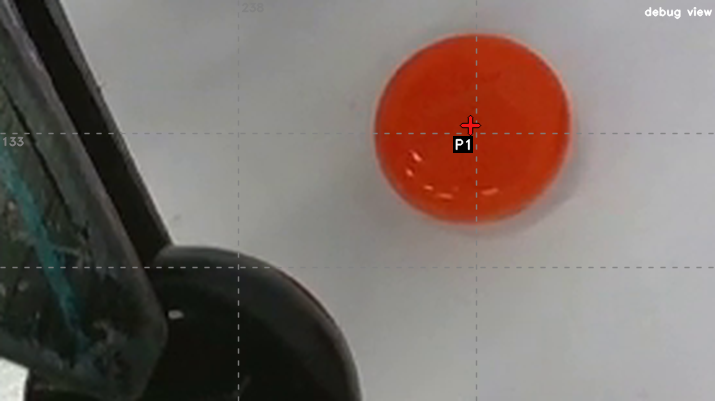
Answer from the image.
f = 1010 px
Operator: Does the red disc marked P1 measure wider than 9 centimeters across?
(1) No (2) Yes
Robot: (1)
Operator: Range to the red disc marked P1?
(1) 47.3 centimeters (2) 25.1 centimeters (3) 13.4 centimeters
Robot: (2)
